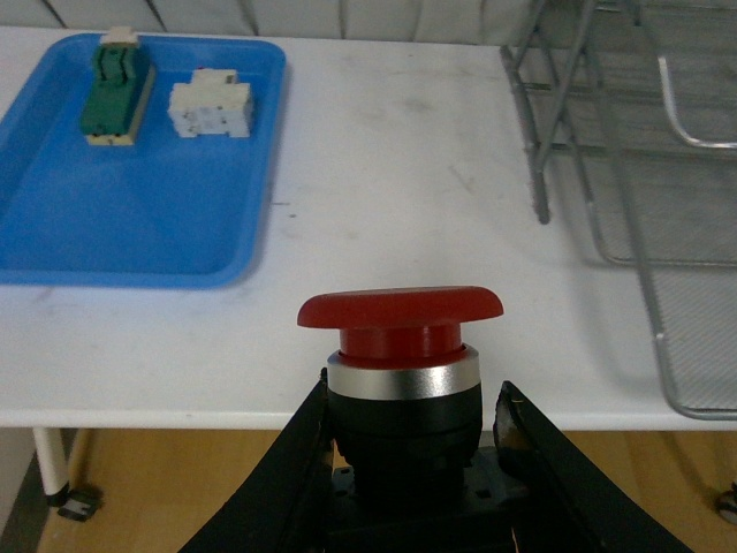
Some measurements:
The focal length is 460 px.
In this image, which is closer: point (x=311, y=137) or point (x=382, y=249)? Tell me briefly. Of point (x=311, y=137) and point (x=382, y=249), nearest the camera position is point (x=382, y=249).
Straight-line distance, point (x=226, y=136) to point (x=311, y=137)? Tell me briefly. In the real scene, point (x=226, y=136) and point (x=311, y=137) are separated by 9 centimetres, point to point.
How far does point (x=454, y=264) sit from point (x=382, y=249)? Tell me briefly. A straight line from point (x=382, y=249) to point (x=454, y=264) would be 7 centimetres long.
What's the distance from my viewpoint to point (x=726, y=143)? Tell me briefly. The estimated depth of point (x=726, y=143) from the camera is 28 centimetres.
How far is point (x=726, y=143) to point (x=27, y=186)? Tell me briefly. The 3D distance between point (x=726, y=143) and point (x=27, y=186) comes to 57 centimetres.
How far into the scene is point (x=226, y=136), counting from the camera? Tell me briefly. The z-distance from the camera to point (x=226, y=136) is 48 centimetres.
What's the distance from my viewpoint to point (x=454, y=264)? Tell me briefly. From where the picture was taken, point (x=454, y=264) is about 41 centimetres away.
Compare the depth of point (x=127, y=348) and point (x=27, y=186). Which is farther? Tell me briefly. For point (x=127, y=348) versus point (x=27, y=186), the deeper object is point (x=27, y=186).
